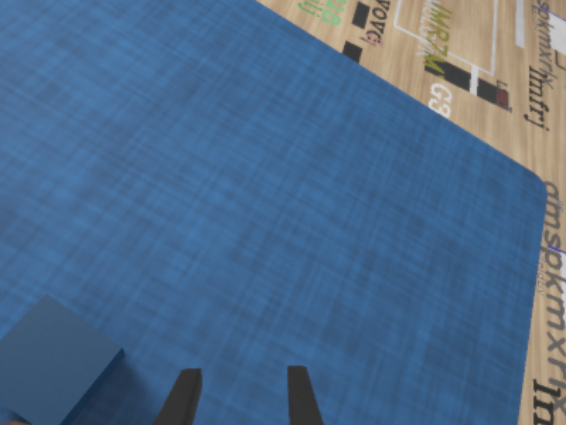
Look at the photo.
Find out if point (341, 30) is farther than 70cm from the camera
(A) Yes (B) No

B

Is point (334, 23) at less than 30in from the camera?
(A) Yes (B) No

A

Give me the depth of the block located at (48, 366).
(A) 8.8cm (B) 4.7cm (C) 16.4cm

C

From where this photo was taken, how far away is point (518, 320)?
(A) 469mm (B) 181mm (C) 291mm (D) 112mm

C

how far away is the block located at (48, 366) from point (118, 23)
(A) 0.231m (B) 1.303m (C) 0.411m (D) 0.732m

A

